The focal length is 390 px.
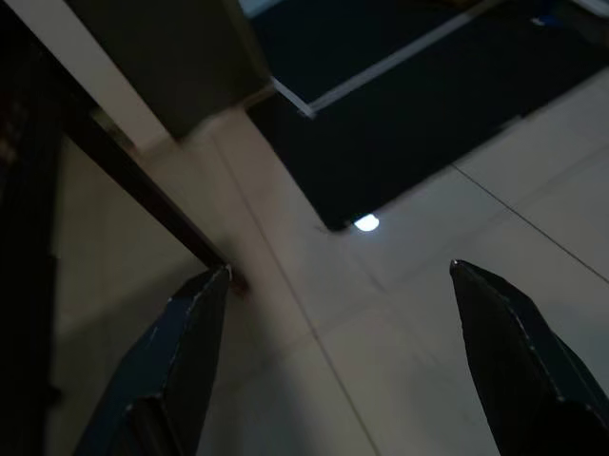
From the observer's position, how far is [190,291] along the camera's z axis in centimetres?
9.2

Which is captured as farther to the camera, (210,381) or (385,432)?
(385,432)

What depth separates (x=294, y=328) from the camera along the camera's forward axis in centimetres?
90.7

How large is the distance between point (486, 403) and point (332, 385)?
0.768m

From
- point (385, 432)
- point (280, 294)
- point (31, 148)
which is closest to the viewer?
point (31, 148)

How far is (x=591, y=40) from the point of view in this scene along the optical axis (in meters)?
1.106

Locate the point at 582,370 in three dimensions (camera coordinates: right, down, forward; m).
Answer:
(0.049, 0.026, 0.071)

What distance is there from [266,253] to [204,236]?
8.42 inches

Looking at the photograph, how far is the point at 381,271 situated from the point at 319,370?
26.3 cm

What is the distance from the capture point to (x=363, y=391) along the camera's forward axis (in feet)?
2.538

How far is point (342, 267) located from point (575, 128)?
657 mm

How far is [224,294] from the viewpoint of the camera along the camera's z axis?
0.110m

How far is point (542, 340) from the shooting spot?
7.5cm

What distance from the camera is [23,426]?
0.940ft

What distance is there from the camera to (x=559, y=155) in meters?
0.921

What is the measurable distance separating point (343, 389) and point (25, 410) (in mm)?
603

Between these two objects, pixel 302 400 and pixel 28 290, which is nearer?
pixel 28 290

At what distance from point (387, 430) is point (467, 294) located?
2.361 feet

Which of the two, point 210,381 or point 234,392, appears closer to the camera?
point 210,381

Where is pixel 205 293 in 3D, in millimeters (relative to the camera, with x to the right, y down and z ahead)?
(-24, 15, 92)

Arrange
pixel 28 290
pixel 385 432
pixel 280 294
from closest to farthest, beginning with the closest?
pixel 28 290 < pixel 385 432 < pixel 280 294

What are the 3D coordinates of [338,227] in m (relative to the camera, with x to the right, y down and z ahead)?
(0.077, -0.002, 1.037)

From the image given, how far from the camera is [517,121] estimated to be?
1030 mm
